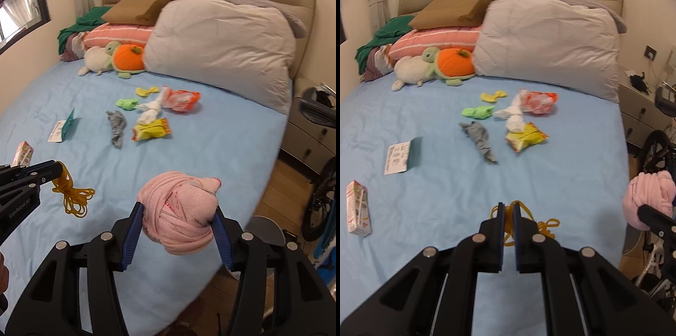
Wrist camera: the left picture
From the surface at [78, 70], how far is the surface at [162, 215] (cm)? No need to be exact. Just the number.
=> 97
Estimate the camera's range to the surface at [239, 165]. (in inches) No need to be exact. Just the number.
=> 12
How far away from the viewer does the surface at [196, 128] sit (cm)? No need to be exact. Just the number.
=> 36
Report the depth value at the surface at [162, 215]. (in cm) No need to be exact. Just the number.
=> 11
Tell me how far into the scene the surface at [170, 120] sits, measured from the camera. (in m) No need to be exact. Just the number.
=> 0.38
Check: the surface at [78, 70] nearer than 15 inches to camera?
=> No
